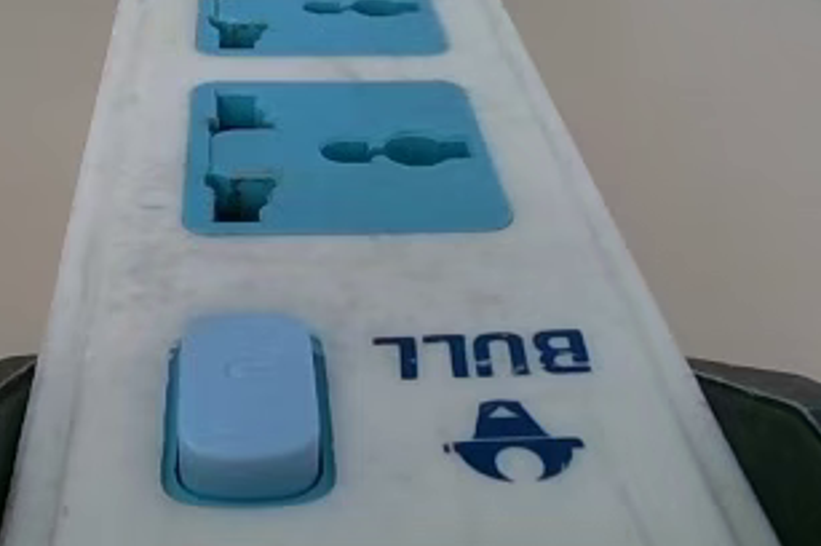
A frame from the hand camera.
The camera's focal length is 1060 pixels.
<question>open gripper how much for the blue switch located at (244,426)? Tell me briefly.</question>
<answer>The blue switch located at (244,426) has a width of 0.011 metres.</answer>
